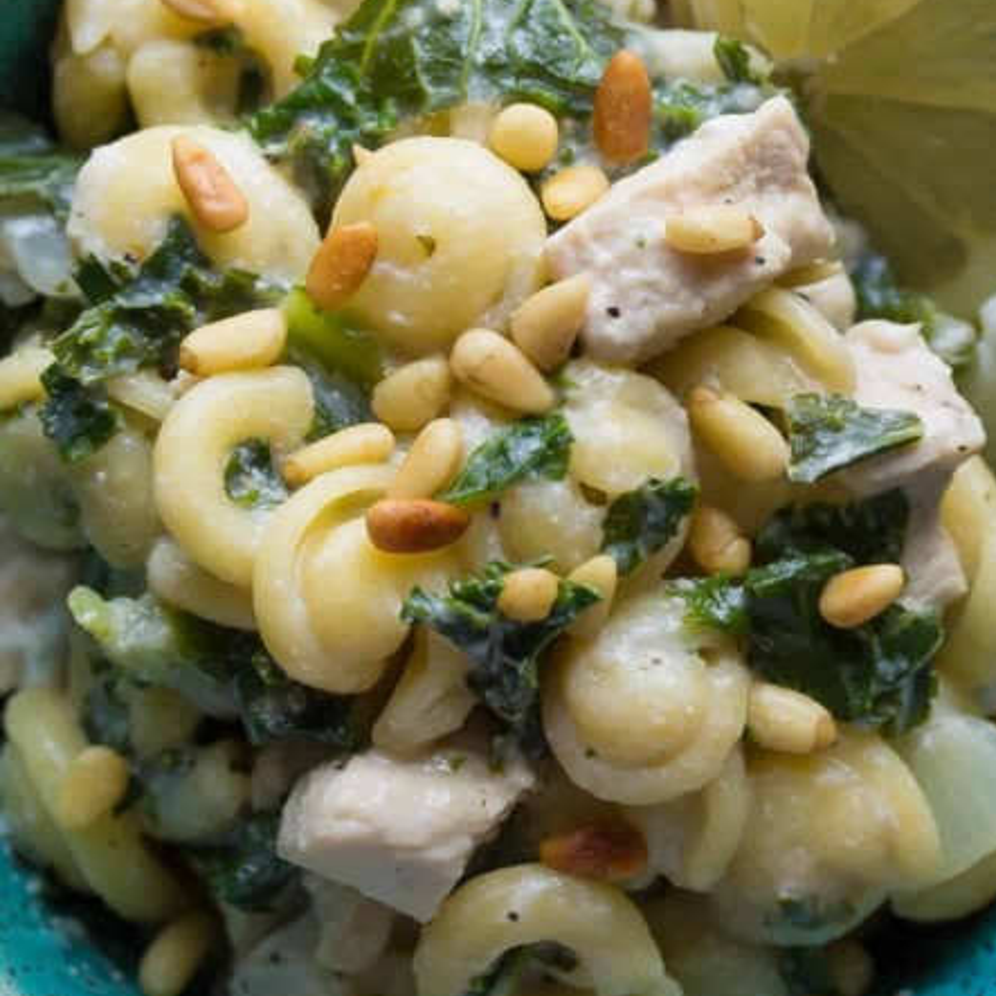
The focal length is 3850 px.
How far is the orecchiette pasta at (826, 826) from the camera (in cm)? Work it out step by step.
Endpoints: (733, 856), (940, 856)
Physical span ~ 2.1 cm
Span in pixels = 940 - 733 = 207 px
Distance = focal length * physical span / span in pixels = 3850 * 2.1 / 207 = 39.1 cm
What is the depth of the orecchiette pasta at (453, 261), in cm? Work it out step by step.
Endpoints: (428, 136), (428, 355)
Physical span ~ 2.2 cm
Span in pixels = 355 - 136 = 219 px
Distance = focal length * physical span / span in pixels = 3850 * 2.2 / 219 = 38.7 cm
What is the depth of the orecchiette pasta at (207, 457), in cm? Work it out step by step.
Endpoints: (290, 366), (209, 574)
Physical span ~ 2.2 cm
Span in pixels = sqrt((290 - 209)**2 + (574 - 366)**2) = 223 px
Distance = focal length * physical span / span in pixels = 3850 * 2.2 / 223 = 38.0 cm
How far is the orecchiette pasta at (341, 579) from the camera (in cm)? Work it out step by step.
Endpoints: (286, 675), (446, 552)
Physical span ~ 2.0 cm
Span in pixels = sqrt((446 - 286)**2 + (675 - 552)**2) = 202 px
Distance = focal length * physical span / span in pixels = 3850 * 2.0 / 202 = 38.1 cm
